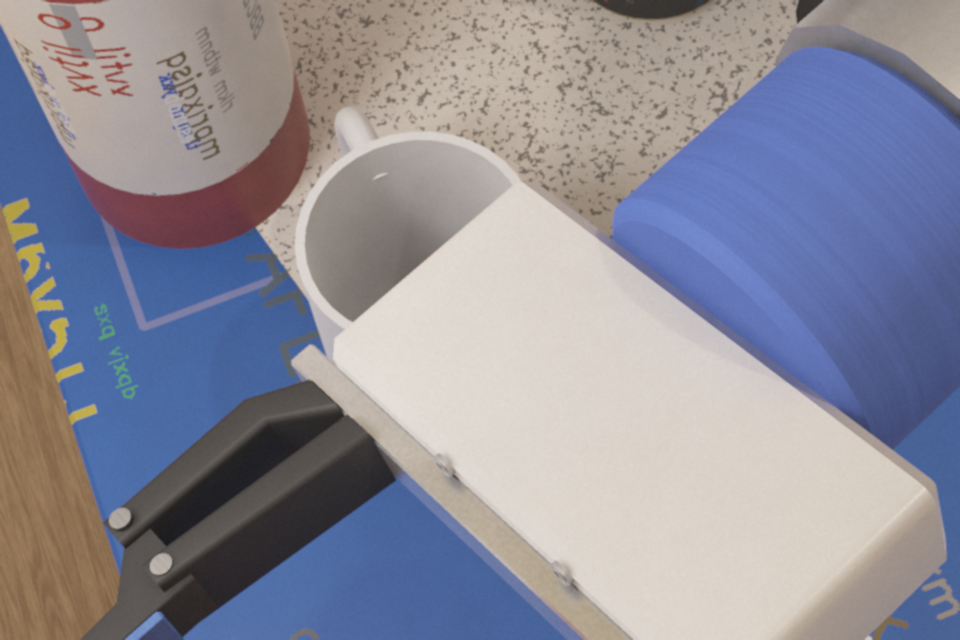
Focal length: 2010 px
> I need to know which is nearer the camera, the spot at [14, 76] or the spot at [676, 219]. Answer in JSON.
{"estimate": "spot at [676, 219]"}
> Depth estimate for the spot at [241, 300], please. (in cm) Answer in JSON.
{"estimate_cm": 72.5}
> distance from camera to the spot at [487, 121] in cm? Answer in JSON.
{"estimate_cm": 75.1}
